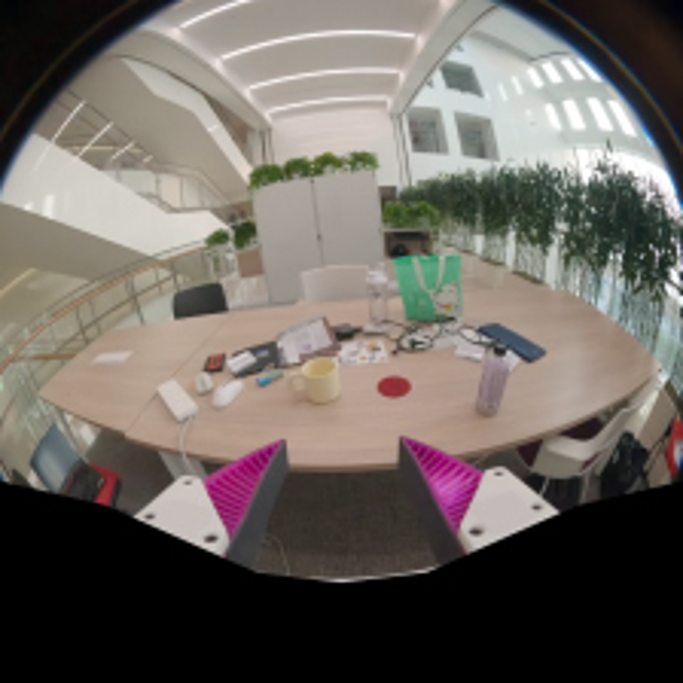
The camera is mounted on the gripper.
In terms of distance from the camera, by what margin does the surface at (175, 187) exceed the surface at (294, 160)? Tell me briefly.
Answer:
Around 104.8 centimetres deeper.
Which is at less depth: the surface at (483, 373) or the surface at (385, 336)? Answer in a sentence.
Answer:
The surface at (483, 373) is the nearer one.
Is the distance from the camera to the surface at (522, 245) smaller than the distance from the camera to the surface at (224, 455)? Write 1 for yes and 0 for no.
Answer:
0
